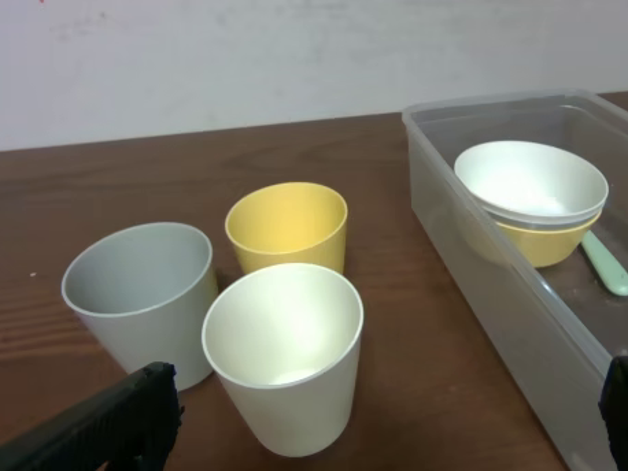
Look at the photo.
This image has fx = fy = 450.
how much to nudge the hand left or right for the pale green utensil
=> 17.9 centimetres to the right
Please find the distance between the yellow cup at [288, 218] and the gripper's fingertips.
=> approx. 23.4 centimetres
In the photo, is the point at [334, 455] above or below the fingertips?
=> below
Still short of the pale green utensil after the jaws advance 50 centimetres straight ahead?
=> nope
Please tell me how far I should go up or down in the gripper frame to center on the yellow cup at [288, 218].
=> 6.2 centimetres down
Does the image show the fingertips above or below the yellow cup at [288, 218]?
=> below
